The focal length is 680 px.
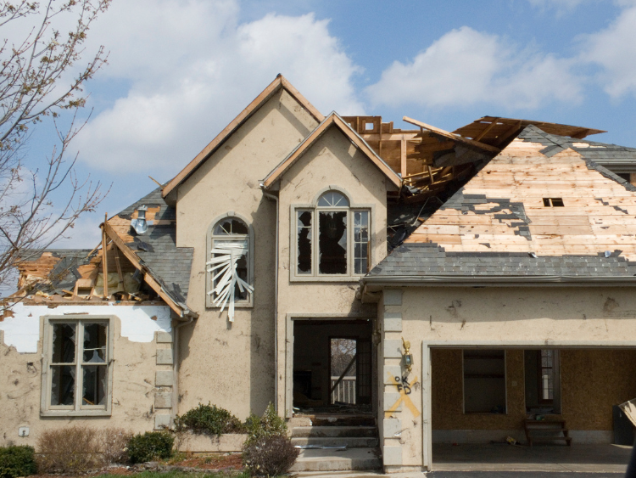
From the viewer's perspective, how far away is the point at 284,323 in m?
15.5

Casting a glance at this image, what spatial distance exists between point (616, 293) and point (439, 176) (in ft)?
23.4

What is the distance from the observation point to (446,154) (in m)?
18.9

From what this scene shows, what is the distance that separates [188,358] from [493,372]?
7.69m

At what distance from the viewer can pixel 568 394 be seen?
16.9 metres

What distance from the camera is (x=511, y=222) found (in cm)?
1373

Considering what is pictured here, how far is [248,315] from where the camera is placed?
16.4 m

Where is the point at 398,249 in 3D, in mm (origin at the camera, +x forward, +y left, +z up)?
(13273, -1590, -200)

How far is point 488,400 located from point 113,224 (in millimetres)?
10545

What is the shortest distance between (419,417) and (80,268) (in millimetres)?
8427

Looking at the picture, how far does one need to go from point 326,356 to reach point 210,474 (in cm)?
1011

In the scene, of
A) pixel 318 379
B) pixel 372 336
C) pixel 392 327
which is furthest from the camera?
pixel 318 379

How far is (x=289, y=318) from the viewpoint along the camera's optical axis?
15430mm

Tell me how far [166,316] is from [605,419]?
10949 millimetres

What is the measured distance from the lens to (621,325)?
12664mm

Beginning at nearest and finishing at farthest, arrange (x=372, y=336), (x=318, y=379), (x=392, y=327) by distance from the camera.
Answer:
(x=392, y=327) → (x=372, y=336) → (x=318, y=379)

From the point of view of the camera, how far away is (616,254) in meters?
13.0

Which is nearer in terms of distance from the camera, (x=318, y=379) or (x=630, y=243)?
(x=630, y=243)

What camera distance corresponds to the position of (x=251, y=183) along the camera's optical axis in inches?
661

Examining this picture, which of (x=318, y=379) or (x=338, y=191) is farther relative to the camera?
(x=318, y=379)

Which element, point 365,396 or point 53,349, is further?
point 365,396

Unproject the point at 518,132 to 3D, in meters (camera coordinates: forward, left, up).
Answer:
(17.14, -5.08, 2.69)

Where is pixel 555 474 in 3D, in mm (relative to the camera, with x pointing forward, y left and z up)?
(12461, -4369, -4330)
